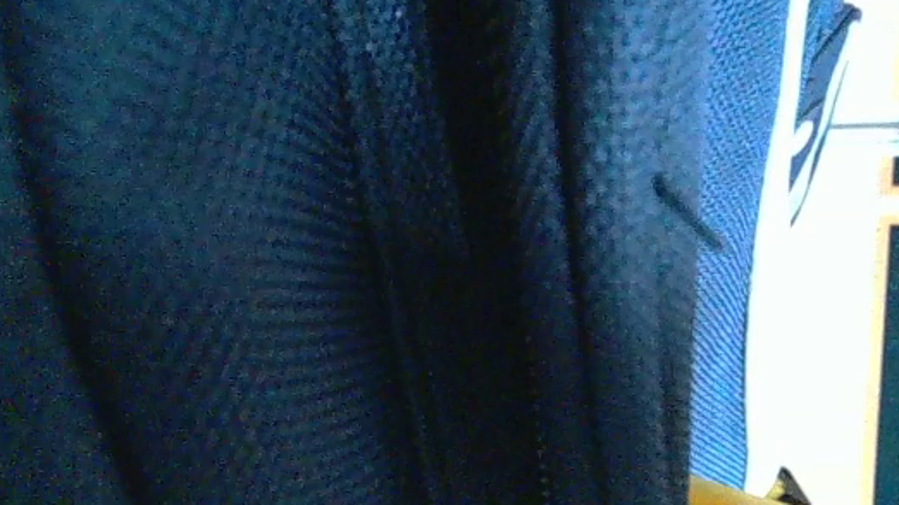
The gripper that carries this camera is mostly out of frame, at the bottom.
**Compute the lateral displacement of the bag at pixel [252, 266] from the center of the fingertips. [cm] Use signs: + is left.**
1.7

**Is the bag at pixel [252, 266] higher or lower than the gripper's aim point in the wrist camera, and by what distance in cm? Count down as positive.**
-4.8

